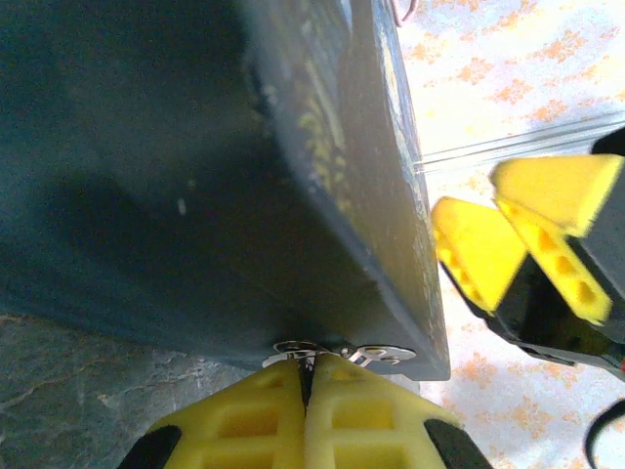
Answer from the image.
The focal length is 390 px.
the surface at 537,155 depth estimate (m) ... 0.74
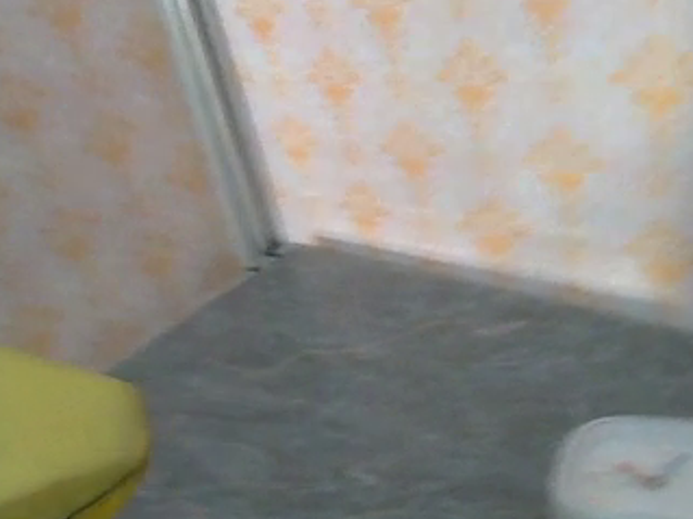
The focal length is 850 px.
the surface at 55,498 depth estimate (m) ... 0.14
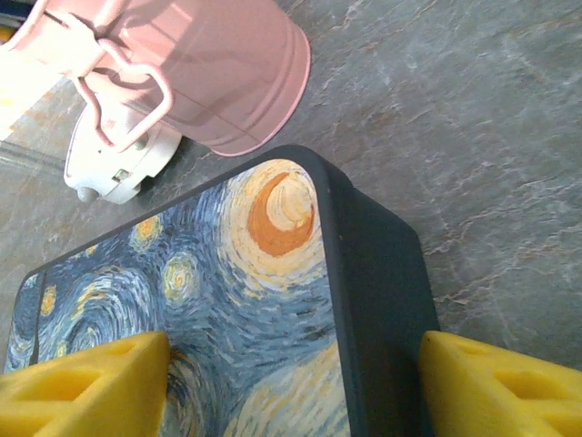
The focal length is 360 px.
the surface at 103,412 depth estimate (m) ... 0.06
